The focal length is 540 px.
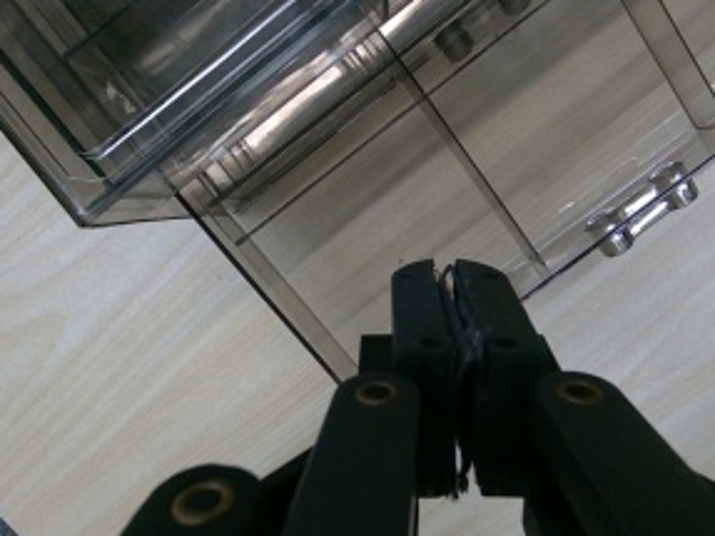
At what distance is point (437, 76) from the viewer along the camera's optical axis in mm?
208

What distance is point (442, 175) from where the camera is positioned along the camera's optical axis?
21.3cm

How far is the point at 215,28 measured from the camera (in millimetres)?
209

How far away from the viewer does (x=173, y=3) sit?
208 mm

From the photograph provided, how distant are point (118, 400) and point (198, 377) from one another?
3.5 cm

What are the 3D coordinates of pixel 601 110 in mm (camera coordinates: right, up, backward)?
(97, 62, -207)

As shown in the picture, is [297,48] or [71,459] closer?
[297,48]

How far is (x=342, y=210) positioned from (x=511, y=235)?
0.069 metres

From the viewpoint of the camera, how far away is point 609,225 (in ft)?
0.537

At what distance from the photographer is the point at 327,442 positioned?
63 millimetres

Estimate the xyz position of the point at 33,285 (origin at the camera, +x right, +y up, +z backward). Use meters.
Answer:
(-0.130, -0.007, -0.229)

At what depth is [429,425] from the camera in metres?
0.079

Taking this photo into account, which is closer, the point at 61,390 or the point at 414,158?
the point at 414,158

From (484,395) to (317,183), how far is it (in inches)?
5.99

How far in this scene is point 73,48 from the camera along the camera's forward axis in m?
0.147

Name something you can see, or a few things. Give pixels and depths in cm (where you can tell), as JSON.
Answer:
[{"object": "transparent organizer box", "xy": [521, 118]}, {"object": "small metal hinge", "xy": [639, 213], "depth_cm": 16.2}]

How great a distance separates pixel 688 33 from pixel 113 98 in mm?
208

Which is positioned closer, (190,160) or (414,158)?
(190,160)
